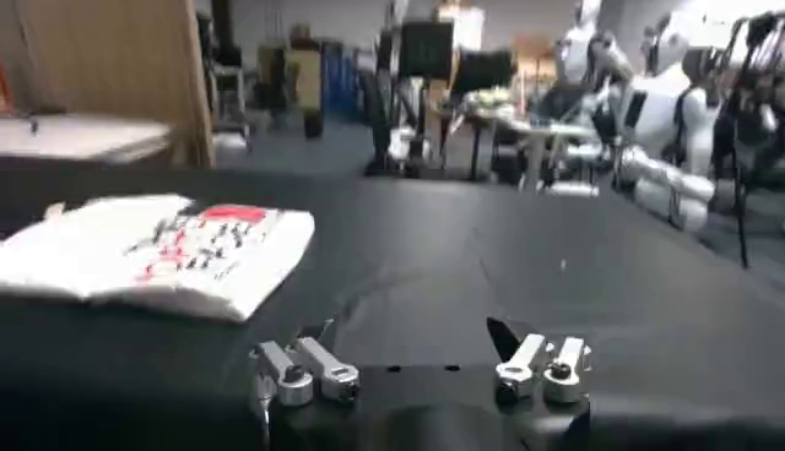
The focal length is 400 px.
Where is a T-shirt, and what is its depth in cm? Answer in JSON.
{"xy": [153, 253], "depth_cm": 41.4}
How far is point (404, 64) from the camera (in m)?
2.475
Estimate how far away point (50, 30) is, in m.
1.377
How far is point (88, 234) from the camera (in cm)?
44.1
